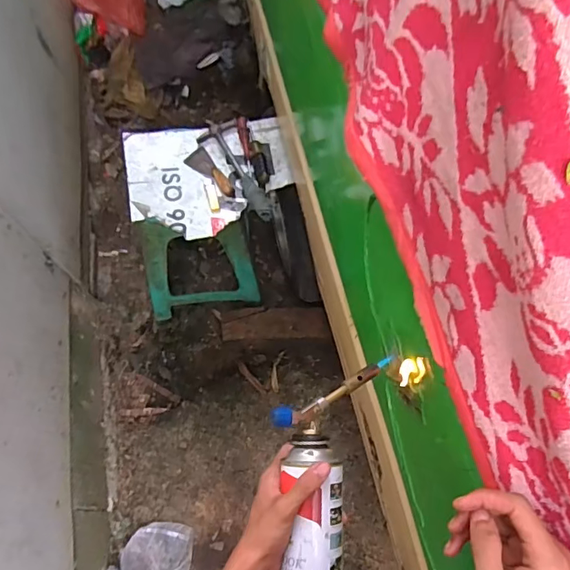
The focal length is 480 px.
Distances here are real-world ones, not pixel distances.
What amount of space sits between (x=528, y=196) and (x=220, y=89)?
1605 millimetres

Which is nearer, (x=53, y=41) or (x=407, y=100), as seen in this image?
(x=407, y=100)

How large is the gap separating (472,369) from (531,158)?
0.610 feet

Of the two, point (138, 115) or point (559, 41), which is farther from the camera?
point (138, 115)

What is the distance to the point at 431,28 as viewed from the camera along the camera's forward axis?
1.290 feet

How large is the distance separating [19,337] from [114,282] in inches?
21.52

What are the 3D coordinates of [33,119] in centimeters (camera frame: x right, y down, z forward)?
(-57.7, -36.1, 122.2)

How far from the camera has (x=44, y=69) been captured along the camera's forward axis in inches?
53.02

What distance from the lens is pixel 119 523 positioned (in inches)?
47.41

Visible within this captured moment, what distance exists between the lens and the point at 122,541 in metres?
1.189

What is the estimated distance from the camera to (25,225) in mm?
1101

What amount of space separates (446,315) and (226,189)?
75.6 cm

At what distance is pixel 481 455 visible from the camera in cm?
38.3

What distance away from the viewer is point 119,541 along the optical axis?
1.187 m

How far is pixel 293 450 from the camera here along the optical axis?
0.478 meters

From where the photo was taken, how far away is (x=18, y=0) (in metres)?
1.279

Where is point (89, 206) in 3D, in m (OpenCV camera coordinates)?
(-0.593, -0.217, 1.565)

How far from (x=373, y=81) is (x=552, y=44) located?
0.757 feet

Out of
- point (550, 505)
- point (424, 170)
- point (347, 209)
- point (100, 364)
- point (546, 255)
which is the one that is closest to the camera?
point (546, 255)

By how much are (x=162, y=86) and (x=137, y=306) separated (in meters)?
0.720

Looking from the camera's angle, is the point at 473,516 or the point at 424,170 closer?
the point at 473,516

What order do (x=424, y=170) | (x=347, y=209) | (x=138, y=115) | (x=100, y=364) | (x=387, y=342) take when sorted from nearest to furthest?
(x=424, y=170) < (x=387, y=342) < (x=347, y=209) < (x=100, y=364) < (x=138, y=115)

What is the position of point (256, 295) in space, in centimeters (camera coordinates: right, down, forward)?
(-7.5, 4.7, 138.6)
